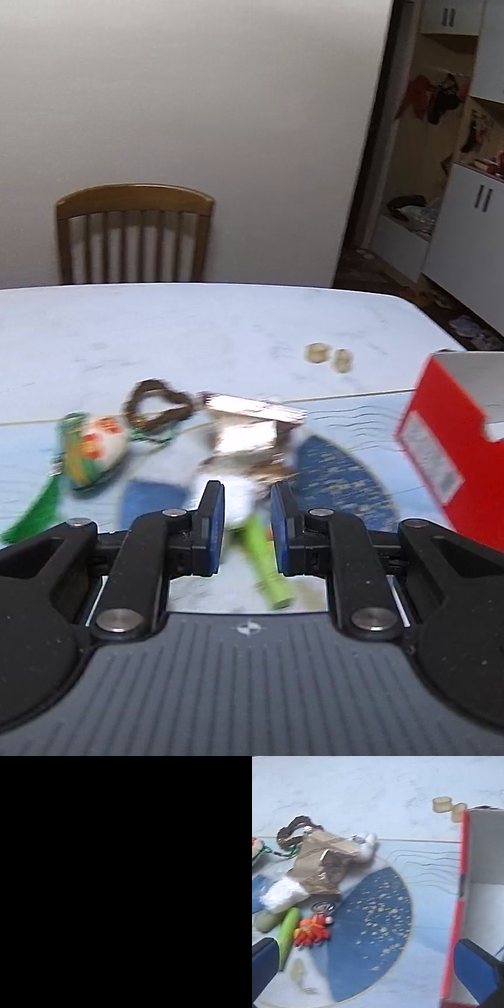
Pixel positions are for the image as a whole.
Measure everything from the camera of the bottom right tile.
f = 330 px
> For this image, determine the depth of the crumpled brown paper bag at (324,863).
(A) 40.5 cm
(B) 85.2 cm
A
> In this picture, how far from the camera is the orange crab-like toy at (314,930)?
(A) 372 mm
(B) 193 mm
A
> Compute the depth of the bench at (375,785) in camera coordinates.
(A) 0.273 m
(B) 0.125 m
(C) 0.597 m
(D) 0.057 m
C
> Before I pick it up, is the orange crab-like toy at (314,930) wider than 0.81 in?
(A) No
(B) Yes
B
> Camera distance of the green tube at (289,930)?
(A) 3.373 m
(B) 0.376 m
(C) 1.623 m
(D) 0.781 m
B
